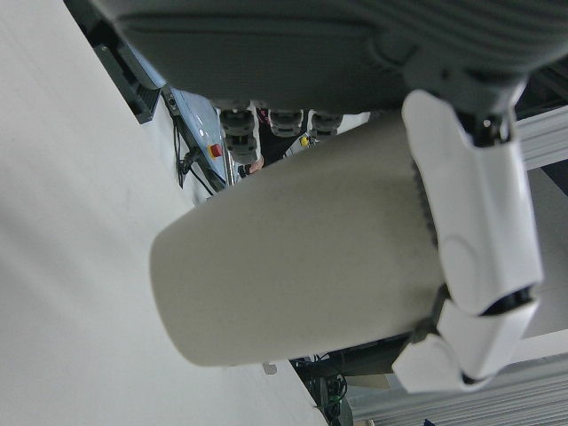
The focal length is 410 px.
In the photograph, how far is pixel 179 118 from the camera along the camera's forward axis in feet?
2.81

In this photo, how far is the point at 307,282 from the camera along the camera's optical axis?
0.11 m

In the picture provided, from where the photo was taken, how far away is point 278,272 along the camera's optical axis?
11.6cm

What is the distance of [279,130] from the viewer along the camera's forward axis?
18.8cm

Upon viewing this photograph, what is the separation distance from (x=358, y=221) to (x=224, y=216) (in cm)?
4.3

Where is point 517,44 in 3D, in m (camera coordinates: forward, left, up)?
(0.059, -0.034, 0.024)

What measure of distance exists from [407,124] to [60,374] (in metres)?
0.30

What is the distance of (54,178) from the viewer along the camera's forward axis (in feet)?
1.11

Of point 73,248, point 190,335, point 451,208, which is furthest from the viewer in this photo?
point 73,248

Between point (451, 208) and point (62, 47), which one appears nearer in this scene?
point (451, 208)

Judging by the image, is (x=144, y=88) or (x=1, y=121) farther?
(x=144, y=88)

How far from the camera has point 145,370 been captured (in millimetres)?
379

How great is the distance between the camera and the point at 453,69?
6.9cm

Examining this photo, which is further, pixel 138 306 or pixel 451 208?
pixel 138 306

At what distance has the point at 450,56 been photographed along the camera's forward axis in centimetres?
6.4

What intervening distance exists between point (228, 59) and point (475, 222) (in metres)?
0.06

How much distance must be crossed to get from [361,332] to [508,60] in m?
0.08

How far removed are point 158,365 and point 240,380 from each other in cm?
20.9

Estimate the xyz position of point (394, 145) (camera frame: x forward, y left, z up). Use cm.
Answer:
(10.8, -2.9, 1.7)

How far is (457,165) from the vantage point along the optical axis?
0.246ft

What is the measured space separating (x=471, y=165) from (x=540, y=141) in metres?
0.52

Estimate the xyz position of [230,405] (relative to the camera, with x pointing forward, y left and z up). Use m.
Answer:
(0.525, 0.070, -0.249)

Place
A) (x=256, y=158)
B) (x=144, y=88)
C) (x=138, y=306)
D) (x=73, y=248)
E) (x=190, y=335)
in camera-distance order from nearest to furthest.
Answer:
(x=190, y=335), (x=256, y=158), (x=73, y=248), (x=138, y=306), (x=144, y=88)
